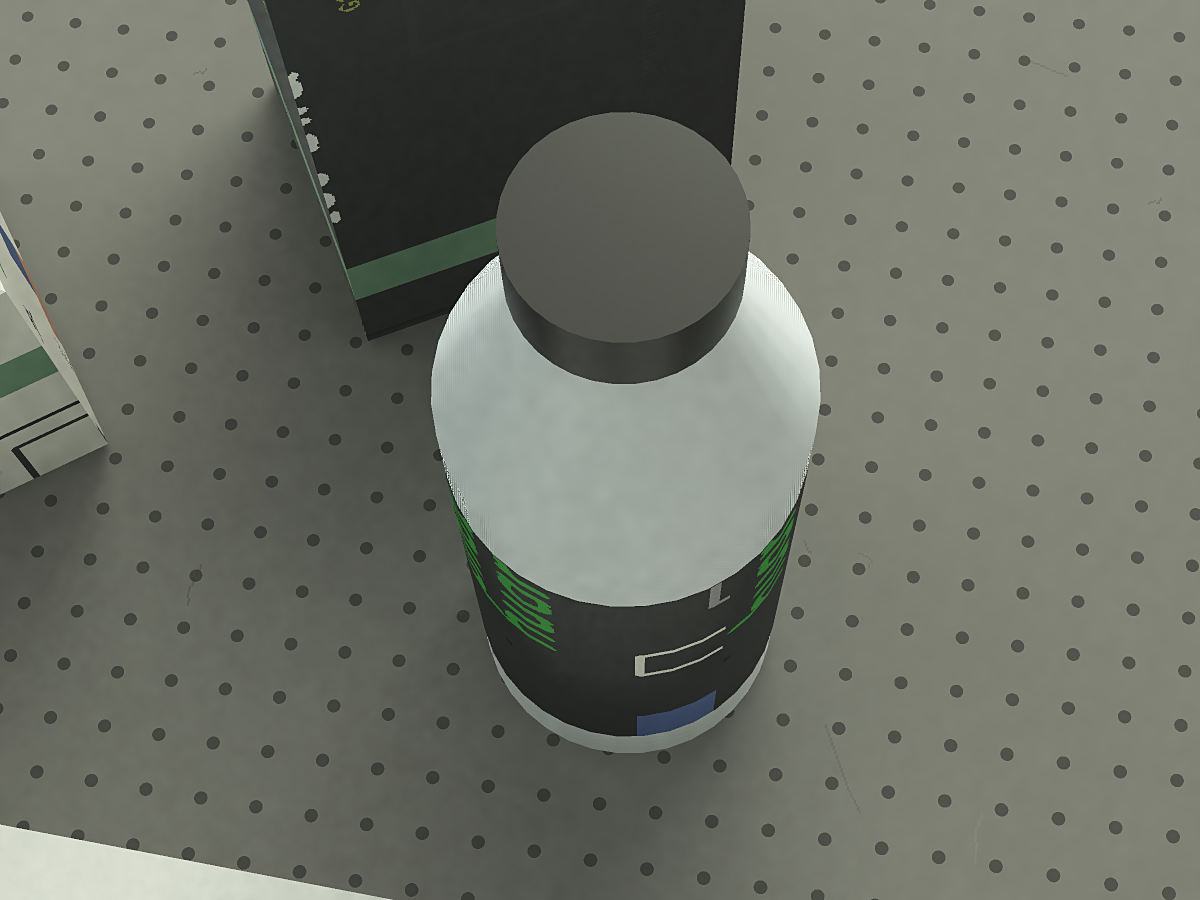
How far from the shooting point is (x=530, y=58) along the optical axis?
0.355 metres

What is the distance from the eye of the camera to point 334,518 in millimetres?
421

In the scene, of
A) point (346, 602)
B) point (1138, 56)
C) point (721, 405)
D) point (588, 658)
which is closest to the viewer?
point (721, 405)

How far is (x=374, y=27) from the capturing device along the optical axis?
0.329 m

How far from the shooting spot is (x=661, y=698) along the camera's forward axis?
0.364 metres

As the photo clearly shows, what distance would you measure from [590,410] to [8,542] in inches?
7.46

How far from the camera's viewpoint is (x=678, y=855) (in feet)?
1.303

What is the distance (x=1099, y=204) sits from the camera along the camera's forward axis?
1.446ft

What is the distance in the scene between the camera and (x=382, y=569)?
417 mm

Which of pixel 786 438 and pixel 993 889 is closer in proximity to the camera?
pixel 786 438

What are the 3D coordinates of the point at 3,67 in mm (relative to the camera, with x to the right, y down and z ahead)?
(-126, -81, 456)

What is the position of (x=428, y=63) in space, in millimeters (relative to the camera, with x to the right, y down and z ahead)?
(-27, -62, 345)

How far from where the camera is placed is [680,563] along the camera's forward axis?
11.53 inches

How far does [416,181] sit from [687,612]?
0.104 meters

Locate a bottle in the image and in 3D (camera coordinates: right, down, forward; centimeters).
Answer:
(626, 434), at (0.3, -0.2, 27.3)

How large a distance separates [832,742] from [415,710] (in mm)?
79

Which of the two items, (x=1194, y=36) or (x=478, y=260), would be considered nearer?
(x=478, y=260)

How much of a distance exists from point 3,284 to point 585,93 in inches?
4.07
